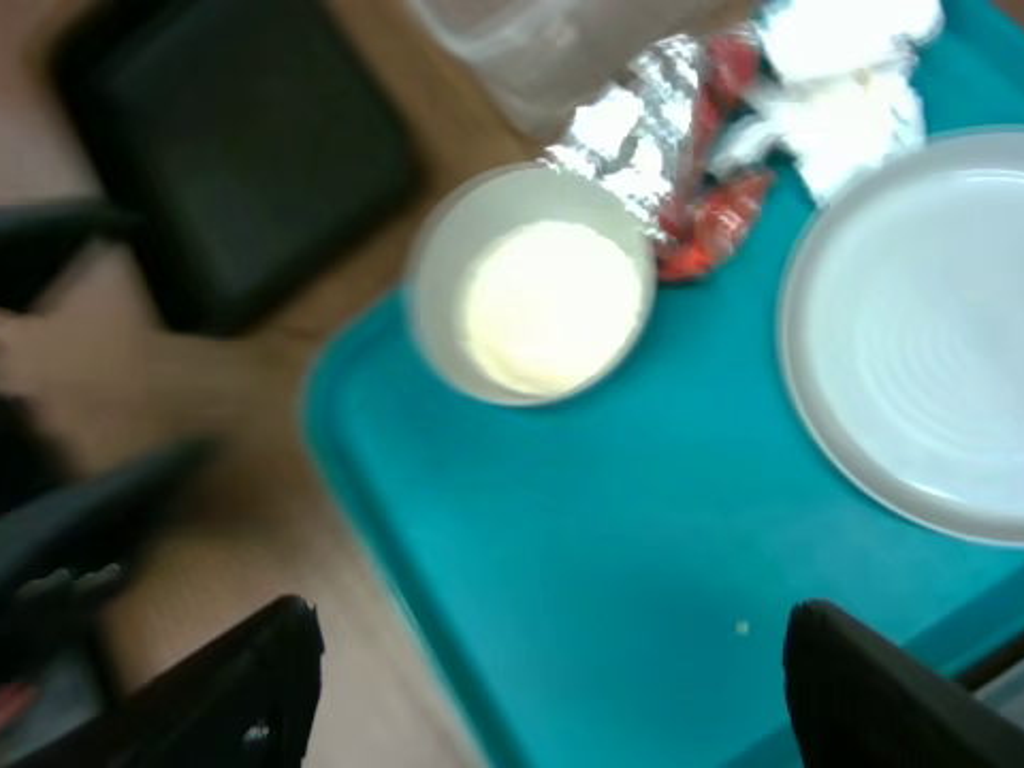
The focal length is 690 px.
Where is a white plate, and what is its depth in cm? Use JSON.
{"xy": [1010, 306], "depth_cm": 31.3}
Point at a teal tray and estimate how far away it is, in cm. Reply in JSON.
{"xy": [606, 532], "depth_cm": 34.2}
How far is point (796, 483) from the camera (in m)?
0.32
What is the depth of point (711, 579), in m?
0.33
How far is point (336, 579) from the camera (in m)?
0.38
